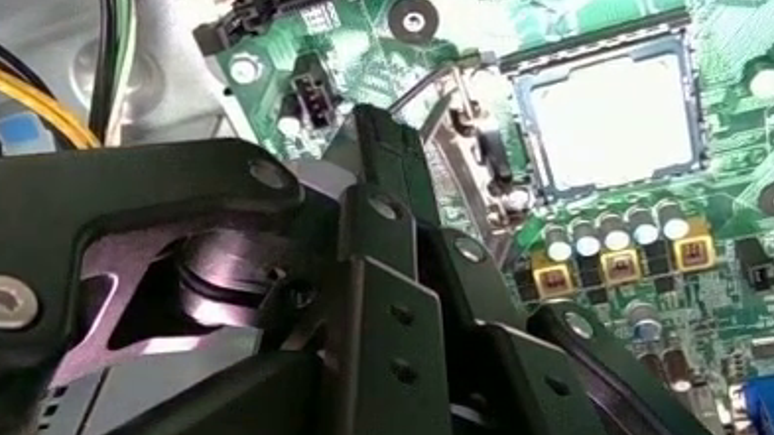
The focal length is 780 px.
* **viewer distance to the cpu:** 0.19 meters
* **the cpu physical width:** 0.04 meters
